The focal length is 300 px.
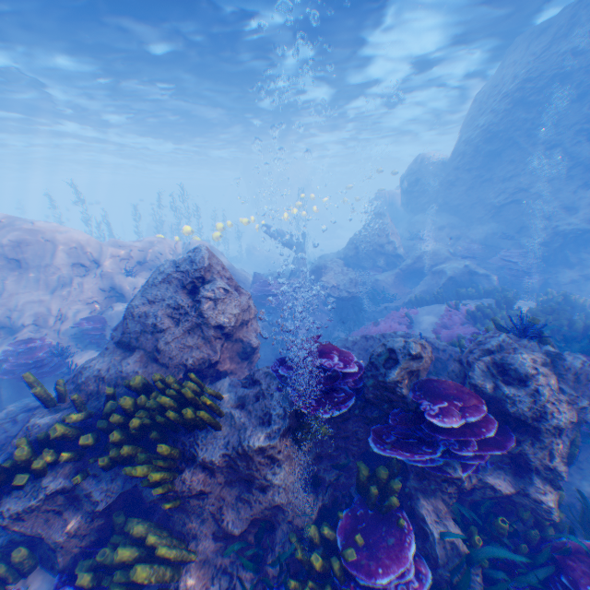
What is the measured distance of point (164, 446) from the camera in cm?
366

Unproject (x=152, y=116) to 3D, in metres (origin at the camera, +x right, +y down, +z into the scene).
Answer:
(-11.13, -13.95, 23.06)

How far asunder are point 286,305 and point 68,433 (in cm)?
1011

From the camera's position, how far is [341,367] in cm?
397

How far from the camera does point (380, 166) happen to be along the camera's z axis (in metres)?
58.5

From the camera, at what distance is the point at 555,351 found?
468 cm

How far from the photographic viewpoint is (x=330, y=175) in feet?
237

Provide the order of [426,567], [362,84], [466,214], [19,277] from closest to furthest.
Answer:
[426,567] → [19,277] → [466,214] → [362,84]

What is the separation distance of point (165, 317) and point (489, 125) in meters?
17.5

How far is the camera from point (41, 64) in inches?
572

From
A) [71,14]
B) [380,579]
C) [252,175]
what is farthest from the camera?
[252,175]

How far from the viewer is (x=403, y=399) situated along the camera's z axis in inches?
161

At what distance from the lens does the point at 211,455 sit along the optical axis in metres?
3.99

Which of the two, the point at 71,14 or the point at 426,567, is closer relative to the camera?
the point at 426,567

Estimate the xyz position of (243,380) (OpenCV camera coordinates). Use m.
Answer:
(-0.85, 1.42, 4.92)

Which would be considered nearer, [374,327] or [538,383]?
[538,383]

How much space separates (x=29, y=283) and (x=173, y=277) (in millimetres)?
8321

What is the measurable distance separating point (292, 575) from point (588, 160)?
57.5 ft

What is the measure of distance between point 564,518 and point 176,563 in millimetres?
5707

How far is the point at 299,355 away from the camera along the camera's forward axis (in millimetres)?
4234

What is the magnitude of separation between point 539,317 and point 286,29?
1454 cm

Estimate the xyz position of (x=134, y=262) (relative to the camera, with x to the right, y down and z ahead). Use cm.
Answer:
(-689, -140, 1264)
